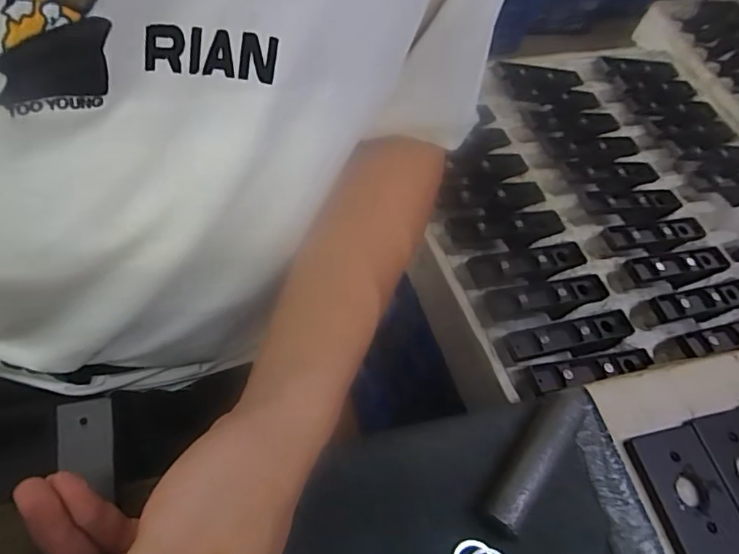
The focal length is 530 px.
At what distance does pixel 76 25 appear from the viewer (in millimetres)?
182

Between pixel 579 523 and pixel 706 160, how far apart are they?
2.085 feet

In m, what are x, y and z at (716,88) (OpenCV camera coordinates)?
(0.652, -0.354, 1.090)

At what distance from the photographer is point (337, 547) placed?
0.937ft

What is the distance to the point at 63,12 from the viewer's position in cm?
17.6

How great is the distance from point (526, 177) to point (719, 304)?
258 millimetres

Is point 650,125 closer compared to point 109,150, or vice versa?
point 109,150

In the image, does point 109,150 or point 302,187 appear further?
point 302,187

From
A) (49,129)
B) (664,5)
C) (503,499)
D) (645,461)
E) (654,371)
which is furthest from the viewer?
(664,5)

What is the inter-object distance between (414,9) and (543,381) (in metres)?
0.370

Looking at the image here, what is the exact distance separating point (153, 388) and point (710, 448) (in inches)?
16.21

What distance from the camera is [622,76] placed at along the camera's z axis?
2.709 feet

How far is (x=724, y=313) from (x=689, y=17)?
0.916 meters

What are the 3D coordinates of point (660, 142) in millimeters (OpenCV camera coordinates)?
(399, -184, 787)

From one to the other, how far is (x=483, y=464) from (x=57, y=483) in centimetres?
23.8

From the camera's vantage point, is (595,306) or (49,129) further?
(595,306)

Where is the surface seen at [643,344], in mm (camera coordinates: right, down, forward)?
(287, 74, 585)

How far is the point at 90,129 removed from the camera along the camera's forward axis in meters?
0.214

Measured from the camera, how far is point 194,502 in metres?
0.183

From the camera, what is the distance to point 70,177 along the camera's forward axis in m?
0.222

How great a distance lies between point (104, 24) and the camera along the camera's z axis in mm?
187

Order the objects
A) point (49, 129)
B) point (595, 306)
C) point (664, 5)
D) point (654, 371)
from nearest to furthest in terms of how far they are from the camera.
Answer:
point (49, 129) < point (654, 371) < point (595, 306) < point (664, 5)

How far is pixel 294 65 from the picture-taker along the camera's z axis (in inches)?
9.15
